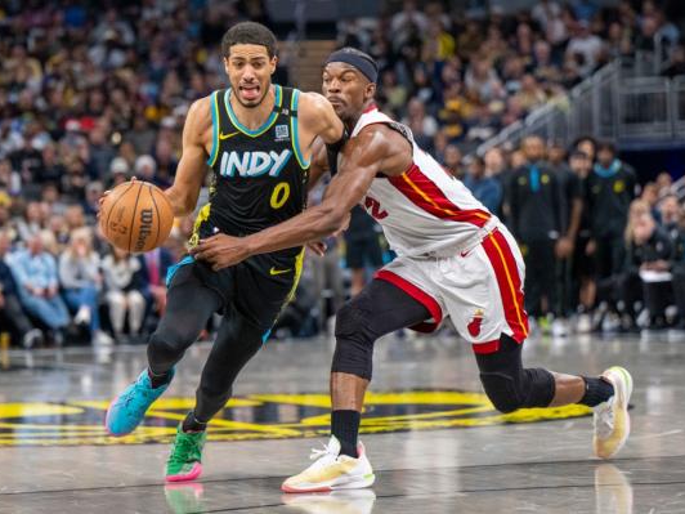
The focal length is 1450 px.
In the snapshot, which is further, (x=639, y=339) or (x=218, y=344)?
(x=639, y=339)

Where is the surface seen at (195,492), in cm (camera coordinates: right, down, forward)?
(-61, 97, 598)

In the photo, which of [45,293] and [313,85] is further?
[313,85]

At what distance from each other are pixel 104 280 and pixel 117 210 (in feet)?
34.7

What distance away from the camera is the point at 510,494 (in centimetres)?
584

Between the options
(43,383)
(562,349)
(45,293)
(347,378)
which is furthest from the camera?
(45,293)

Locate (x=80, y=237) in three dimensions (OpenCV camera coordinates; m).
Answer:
(-2.97, -0.22, 16.44)

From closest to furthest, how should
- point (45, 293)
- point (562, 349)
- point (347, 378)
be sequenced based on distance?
point (347, 378), point (562, 349), point (45, 293)

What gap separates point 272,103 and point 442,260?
106 cm

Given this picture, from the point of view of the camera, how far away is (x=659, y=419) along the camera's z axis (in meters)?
8.34

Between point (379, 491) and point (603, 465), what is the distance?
47.7 inches

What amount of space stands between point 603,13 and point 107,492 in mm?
19664

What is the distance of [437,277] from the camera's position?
6.56m

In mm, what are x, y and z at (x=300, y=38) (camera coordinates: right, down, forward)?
(-767, -4011, 26575)

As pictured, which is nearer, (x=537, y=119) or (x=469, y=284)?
(x=469, y=284)

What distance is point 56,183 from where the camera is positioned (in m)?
19.4

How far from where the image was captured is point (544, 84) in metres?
22.4

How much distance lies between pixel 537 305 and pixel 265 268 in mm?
9682

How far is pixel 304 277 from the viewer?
1706 cm

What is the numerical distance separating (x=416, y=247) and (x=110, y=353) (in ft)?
28.1

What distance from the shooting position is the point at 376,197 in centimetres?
652

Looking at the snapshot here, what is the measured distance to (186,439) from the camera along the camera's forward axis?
21.1 feet

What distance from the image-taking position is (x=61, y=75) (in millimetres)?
23152
